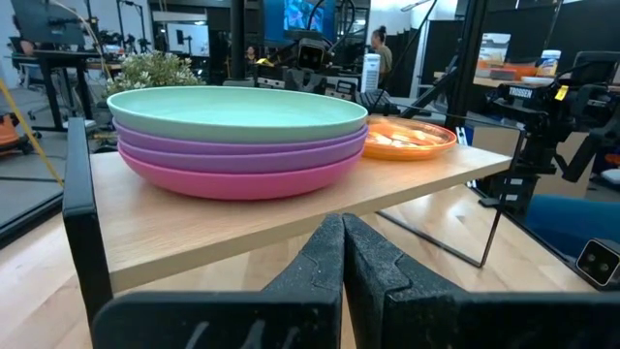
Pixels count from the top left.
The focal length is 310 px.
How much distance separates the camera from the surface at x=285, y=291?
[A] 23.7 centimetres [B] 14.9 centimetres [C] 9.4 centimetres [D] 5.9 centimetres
[D] 5.9 centimetres
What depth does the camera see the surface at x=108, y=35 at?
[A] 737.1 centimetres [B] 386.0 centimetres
[B] 386.0 centimetres
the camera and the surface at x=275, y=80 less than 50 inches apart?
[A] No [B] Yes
[B] Yes
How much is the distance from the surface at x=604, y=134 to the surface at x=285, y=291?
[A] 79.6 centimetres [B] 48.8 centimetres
[A] 79.6 centimetres
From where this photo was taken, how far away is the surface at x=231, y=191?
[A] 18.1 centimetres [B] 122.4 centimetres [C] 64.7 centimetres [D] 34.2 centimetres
[A] 18.1 centimetres
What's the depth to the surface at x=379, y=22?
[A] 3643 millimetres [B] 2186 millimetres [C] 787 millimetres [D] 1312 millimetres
[A] 3643 millimetres
